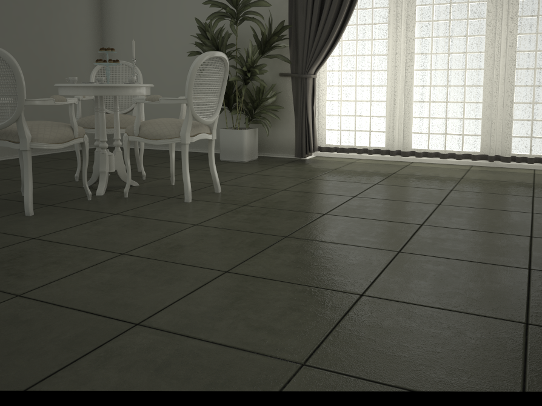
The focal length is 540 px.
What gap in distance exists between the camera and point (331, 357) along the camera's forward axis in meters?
1.65

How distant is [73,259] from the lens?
2.57 m

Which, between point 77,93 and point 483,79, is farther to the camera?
point 483,79

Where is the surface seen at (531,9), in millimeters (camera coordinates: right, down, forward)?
(2389, -1760, 4704)

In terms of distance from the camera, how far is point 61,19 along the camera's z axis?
255 inches

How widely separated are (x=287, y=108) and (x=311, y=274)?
13.0 ft

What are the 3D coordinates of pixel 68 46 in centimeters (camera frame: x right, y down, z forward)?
(-255, -197, 663)

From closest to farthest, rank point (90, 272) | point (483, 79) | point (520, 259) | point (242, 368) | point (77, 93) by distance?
point (242, 368), point (90, 272), point (520, 259), point (77, 93), point (483, 79)

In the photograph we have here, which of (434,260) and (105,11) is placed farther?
(105,11)

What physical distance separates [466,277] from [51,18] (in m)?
5.91

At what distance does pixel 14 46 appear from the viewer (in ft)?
19.6

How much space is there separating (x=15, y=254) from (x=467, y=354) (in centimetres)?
209

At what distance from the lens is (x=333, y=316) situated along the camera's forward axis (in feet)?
6.35

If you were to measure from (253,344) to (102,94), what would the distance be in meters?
2.67

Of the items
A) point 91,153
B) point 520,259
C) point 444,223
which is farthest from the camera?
point 91,153

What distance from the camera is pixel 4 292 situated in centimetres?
217

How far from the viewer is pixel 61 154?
6.51 meters

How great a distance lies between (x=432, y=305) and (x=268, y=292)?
624 mm

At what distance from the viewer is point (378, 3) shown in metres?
5.35

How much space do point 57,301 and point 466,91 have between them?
434 centimetres

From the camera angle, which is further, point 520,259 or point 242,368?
point 520,259

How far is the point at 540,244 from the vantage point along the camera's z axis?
109 inches

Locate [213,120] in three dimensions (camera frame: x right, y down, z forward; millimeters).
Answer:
(-424, -605, 3887)
